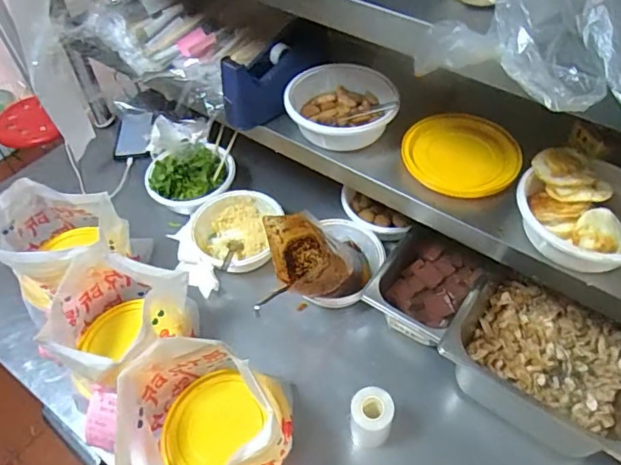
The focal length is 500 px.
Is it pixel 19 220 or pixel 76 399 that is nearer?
pixel 76 399

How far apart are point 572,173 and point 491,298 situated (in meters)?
0.253

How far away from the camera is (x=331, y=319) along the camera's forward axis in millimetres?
862

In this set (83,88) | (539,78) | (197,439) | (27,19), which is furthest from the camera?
(83,88)

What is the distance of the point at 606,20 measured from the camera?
440 millimetres

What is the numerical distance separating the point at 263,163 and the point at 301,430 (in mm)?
582

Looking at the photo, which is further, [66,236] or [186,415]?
[66,236]

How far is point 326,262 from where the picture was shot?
72.9 cm

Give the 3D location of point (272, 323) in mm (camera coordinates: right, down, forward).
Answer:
(-64, 154, 862)

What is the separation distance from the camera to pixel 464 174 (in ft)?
2.323

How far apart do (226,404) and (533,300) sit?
20.03 inches

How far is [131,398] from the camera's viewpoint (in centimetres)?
63.4

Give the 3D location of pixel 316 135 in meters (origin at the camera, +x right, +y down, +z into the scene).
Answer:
(0.010, -0.142, 0.735)

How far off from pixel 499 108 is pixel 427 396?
59.9 centimetres

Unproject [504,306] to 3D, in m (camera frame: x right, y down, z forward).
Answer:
(0.310, 0.119, 0.785)

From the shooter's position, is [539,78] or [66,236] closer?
[539,78]

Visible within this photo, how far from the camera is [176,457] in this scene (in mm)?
672

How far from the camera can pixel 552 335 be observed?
0.773 m

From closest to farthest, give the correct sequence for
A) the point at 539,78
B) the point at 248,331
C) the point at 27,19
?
1. the point at 539,78
2. the point at 248,331
3. the point at 27,19

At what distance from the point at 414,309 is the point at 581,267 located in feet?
0.925

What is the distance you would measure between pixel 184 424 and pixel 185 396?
0.039 metres

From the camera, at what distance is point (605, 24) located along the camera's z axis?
0.439 metres

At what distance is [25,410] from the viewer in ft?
5.554
